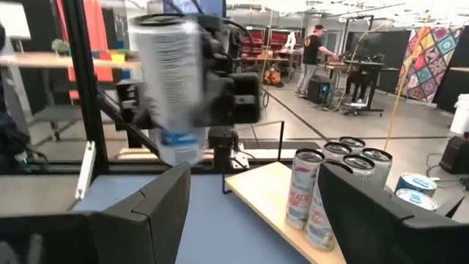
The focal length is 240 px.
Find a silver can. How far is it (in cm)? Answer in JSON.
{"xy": [354, 142], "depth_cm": 49.8}
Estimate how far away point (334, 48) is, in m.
5.091
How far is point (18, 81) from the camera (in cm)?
262.9
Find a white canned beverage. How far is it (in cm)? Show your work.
Position in the image: (335, 149)
Opposite edges: (323, 150), (349, 153)
Size in pixels = √((349 − 323)² + (153 − 150)²) = 26 px
Actual size ≈ 4.8 cm
Depth = focal length × actual size / size in pixels = 240 × 4.8 / 26 = 44.3 cm
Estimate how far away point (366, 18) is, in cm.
476.4
